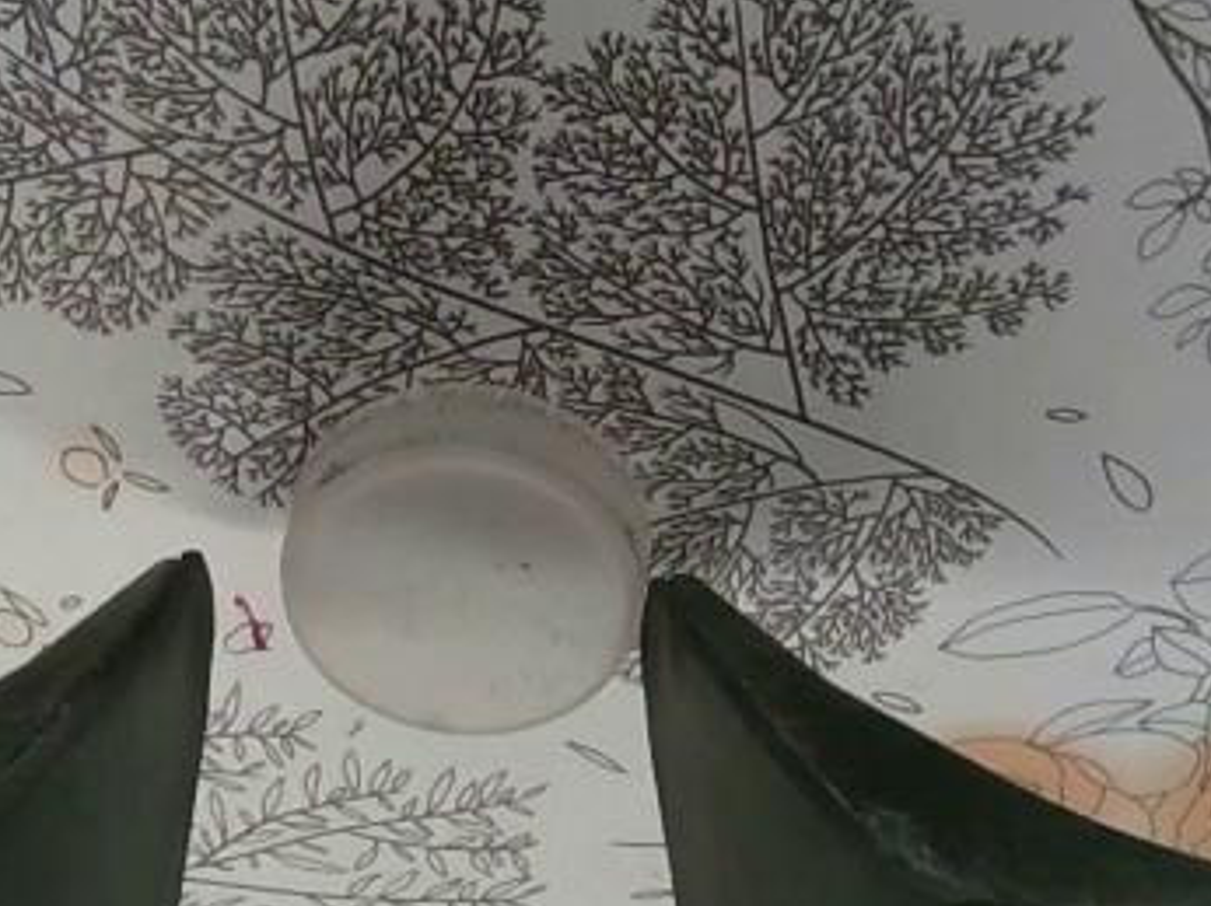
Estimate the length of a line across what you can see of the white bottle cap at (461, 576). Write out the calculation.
Real span: about 3.7 cm
Edge pixels: (436, 730), (493, 389)
Apparent span = sqrt((493 - 436)^2 + (730 - 389)^2) = 346 px
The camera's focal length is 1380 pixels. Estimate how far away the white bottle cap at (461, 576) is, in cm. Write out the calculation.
Distance from the camera = focal length * real span / apparent span = 1380 * 3.7 / 346 = 14.8 cm
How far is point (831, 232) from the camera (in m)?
0.13
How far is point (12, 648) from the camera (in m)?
0.17
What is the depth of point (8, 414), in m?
0.15
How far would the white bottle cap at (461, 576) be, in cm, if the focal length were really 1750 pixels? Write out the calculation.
Distance from the camera = focal length * real span / apparent span = 1750 * 3.7 / 346 = 18.7 cm
